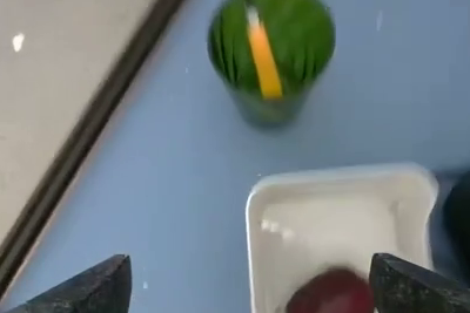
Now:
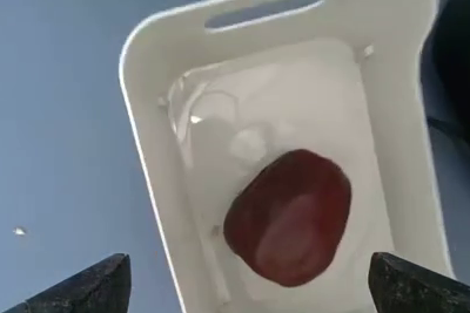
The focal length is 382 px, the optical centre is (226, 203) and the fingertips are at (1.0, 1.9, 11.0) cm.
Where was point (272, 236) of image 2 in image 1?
out of view
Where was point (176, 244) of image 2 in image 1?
[258, 311]
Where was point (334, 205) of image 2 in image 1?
[362, 308]
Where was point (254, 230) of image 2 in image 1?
out of view
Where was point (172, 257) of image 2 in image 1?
out of view
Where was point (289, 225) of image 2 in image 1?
out of view
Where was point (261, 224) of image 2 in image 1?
[313, 310]
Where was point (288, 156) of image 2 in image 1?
[335, 269]
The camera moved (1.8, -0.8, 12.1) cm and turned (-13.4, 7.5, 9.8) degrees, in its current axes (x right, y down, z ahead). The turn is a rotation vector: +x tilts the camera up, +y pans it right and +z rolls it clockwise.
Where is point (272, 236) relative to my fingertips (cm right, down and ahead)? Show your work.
Match in image 1: out of view, so can't triangulate
Estimated depth ≈ 19.6 cm
Right of the camera = (x - centre x) · depth / focal length = (272 - 226) · 19.6 / 382 = 2.4 cm
Down from the camera = (y - centre y) · depth / focal length = (236 - 203) · 19.6 / 382 = 1.7 cm
Offset = (right, down, depth) - fingertips = (2.4, 1.7, 19.6) - (1.0, 1.9, 11.0) = (1.4, -0.2, 8.6) cm
Between the fingers? no
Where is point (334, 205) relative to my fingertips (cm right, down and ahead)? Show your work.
Match in image 1: (362, 308)
Lens distortion: small, but the parallax is too slight for a reliable depth
Estimated depth ≈ 19.5 cm
Right of the camera = (x - centre x) · depth / focal length = (334 - 226) · 19.5 / 382 = 5.5 cm
Down from the camera = (y - centre y) · depth / focal length = (205 - 203) · 19.5 / 382 = 0.1 cm
Offset = (right, down, depth) - fingertips = (5.5, 0.1, 19.5) - (1.0, 1.9, 11.0) = (4.5, -1.8, 8.5) cm
Between the fingers? no
